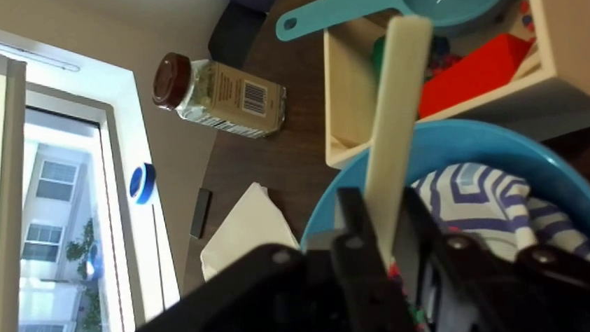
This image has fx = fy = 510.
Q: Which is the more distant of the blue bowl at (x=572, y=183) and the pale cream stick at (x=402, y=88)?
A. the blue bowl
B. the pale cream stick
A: A
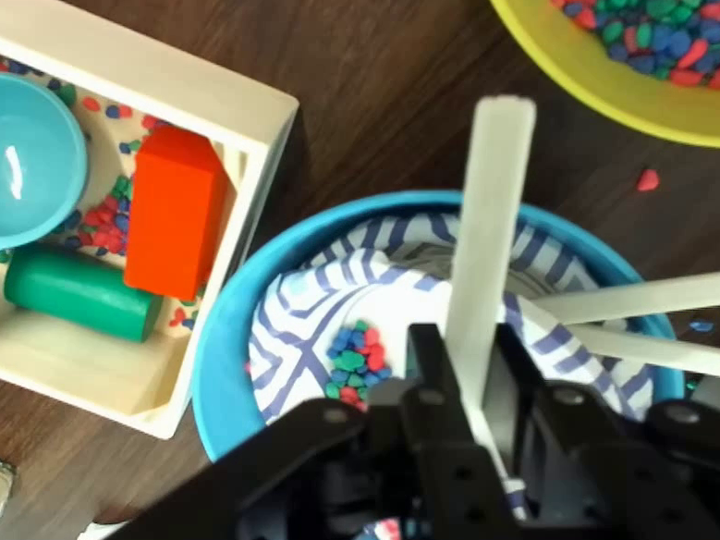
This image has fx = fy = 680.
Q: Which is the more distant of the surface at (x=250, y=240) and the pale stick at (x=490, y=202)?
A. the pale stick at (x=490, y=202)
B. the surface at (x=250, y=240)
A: B
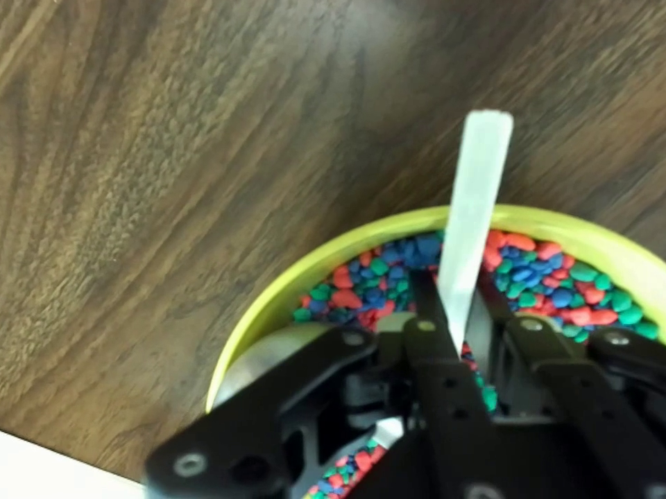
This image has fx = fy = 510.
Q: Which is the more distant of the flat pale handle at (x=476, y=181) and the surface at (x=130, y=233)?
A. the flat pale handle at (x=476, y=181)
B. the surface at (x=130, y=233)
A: B
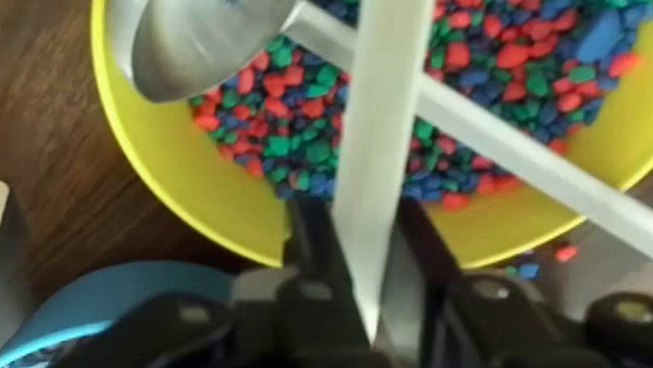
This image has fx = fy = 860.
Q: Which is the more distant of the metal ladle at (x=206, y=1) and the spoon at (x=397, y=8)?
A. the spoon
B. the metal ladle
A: B
